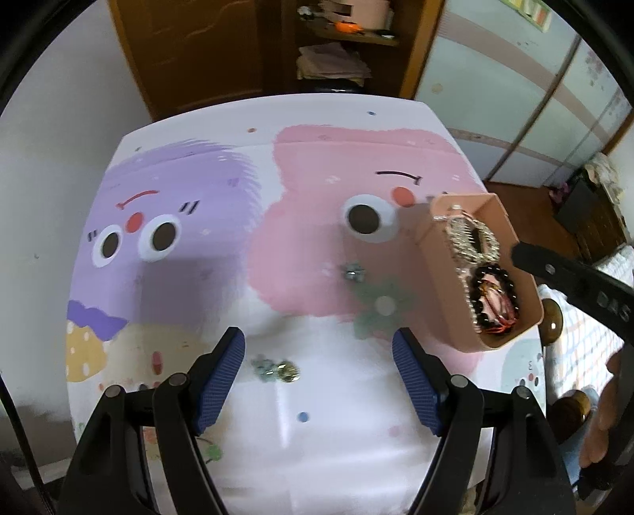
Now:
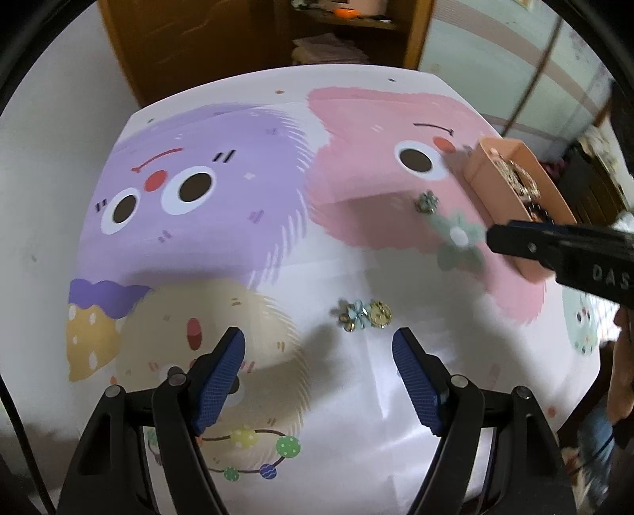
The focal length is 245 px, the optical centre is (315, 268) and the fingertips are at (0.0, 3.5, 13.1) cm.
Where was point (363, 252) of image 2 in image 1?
[285, 317]
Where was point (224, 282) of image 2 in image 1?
[178, 327]
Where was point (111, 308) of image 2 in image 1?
[100, 332]
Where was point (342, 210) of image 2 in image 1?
[275, 275]
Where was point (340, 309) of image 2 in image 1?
[258, 362]
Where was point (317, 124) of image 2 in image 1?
[275, 175]
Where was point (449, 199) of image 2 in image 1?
[386, 266]
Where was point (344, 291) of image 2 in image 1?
[264, 348]
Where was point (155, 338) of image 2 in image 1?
[131, 361]
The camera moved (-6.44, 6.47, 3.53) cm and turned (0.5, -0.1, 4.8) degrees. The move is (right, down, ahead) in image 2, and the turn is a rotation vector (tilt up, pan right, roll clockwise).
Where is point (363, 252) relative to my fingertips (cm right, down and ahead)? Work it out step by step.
Same point in image 1: (285, 317)
Lens distortion: small
With the camera's turn undone = (285, 317) rotated by (-0.5, 0.1, -4.8) degrees = (290, 322)
Shift in x = 290 - 363 = -73 px
Pixels from centre = 290 - 315 = -25 px
Depth = (focal length × move right - pixels from centre × move ahead) / shift = (245 × (-6.44) - (-25) × 3.53) / (-73) = (-1577.8 - (-88.25)) / (-73) = -1489.55 / (-73) = 20.4 cm
Right of the camera = (x - centre x) × depth / focal length = (363 - 315) × 20.4 / 245 = 4.0 cm
Down from the camera = (y - centre y) × depth / focal length = (252 - 268) × 20.4 / 245 = -1.3 cm
From the fingertips = (right, down, depth) - fingertips = (4.0, -1.3, 20.4) - (0.0, 3.5, 13.1) = (4.0, -4.8, 7.3) cm
Would closing now pinch that exact spot? no
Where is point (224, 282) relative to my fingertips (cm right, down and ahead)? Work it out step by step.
Same point in image 1: (178, 327)
Lens distortion: too large to triangulate
Estimated depth ≈ 18.7 cm
Right of the camera ≈ -7.3 cm
Down from the camera ≈ 1.1 cm
From the fingertips = (right, down, depth) - fingertips = (-7.3, 1.1, 18.7) - (0.0, 3.5, 13.1) = (-7.3, -2.4, 5.6) cm
Would closing now pinch that exact spot? no
